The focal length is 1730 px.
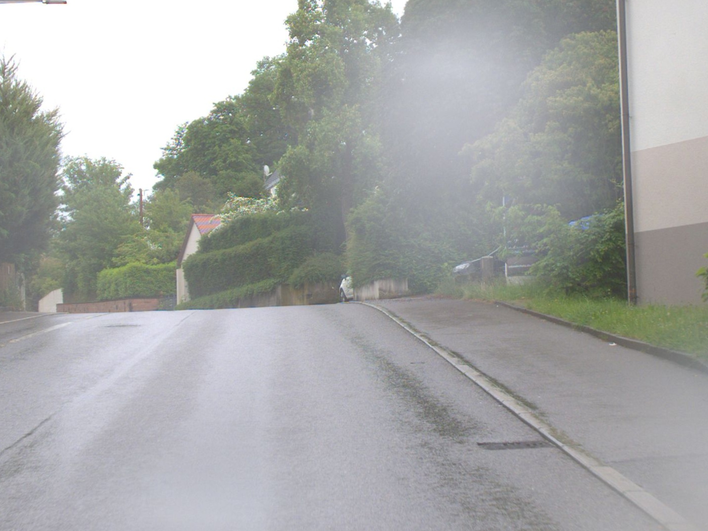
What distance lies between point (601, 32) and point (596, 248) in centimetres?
1276

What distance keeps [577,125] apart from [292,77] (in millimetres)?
42791

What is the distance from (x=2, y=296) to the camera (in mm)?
41718

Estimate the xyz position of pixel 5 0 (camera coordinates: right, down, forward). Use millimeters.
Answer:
(-9007, -6805, 44506)

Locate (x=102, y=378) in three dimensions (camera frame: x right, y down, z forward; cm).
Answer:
(-280, 125, 1917)

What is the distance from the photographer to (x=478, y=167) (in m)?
39.7

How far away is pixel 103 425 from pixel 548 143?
21.0 meters

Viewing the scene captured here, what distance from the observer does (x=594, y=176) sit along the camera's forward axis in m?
34.4

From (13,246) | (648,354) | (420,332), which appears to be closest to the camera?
(648,354)

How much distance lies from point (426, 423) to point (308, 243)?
199ft

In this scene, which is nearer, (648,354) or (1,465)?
(1,465)

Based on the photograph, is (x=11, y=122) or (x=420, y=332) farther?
(x=11, y=122)

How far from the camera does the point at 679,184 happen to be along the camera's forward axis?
26614 mm

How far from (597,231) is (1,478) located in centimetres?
2009

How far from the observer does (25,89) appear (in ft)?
136

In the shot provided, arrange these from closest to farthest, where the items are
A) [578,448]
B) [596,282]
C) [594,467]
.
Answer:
[594,467] < [578,448] < [596,282]

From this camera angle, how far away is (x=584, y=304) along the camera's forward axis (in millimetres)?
28854

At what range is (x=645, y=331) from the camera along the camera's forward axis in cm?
2065

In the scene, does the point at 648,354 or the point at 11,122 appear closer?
the point at 648,354

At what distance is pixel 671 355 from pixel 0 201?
2437 centimetres

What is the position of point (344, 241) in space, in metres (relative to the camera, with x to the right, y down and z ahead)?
(-0.43, -1.07, 75.49)

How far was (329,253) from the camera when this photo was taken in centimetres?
7439

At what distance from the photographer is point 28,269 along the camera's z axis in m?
48.2
